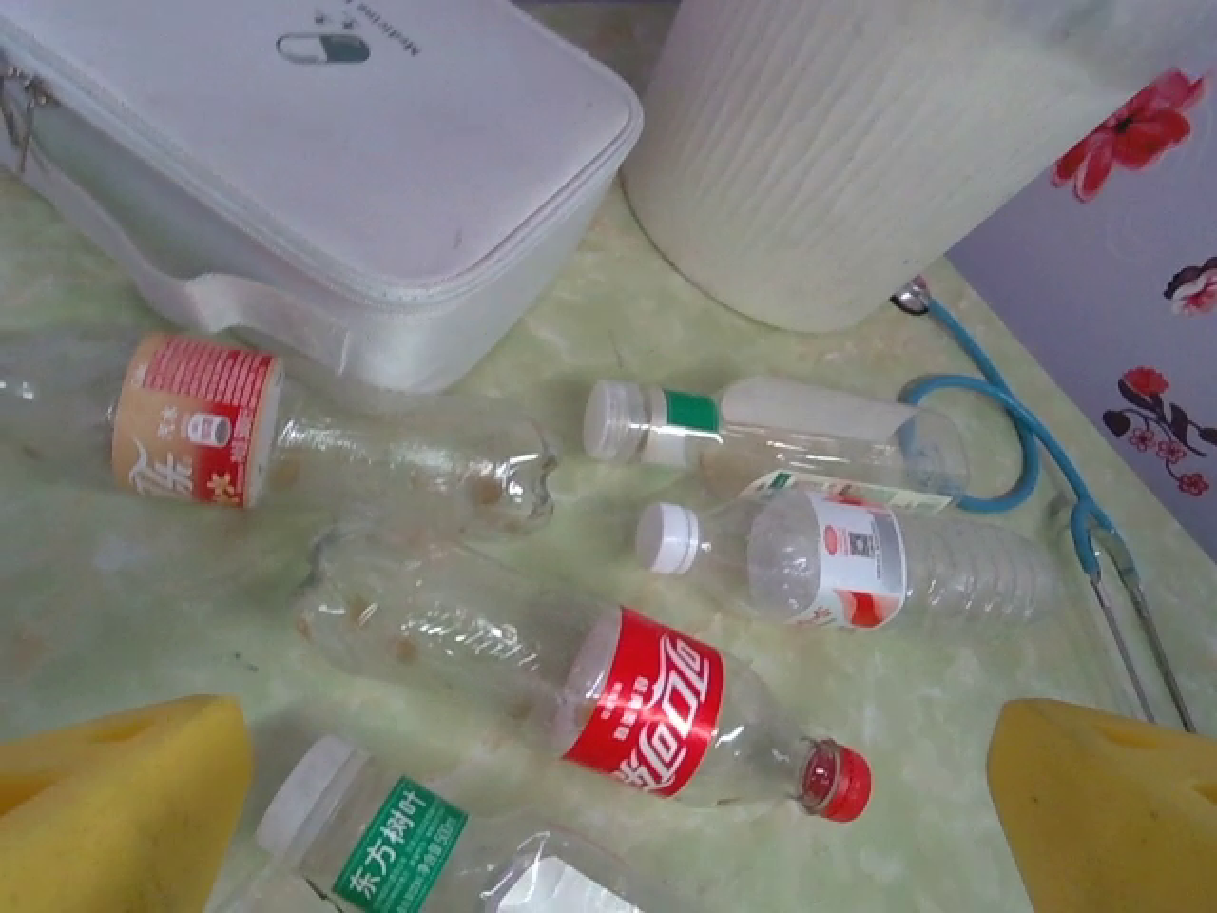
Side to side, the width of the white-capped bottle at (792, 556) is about 5.8 cm.
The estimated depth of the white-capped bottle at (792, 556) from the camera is 34.0 cm.
